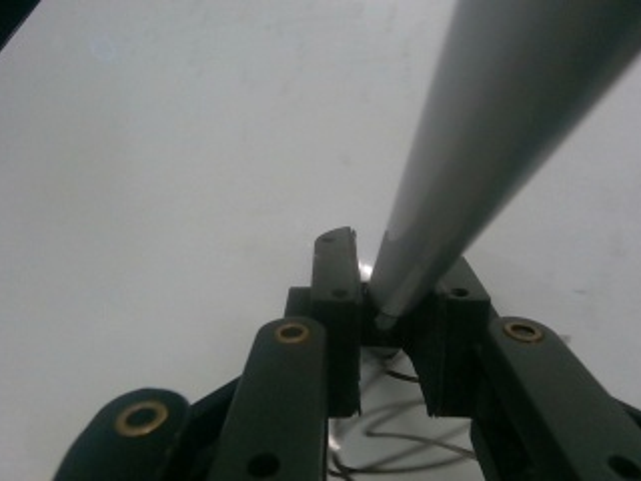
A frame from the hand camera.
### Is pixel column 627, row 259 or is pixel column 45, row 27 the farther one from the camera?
pixel column 45, row 27

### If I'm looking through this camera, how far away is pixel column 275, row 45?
179 millimeters

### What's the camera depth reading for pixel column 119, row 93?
212 millimeters

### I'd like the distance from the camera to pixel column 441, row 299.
75 millimeters

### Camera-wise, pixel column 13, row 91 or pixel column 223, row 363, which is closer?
pixel column 223, row 363

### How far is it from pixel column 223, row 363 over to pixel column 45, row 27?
252 millimeters

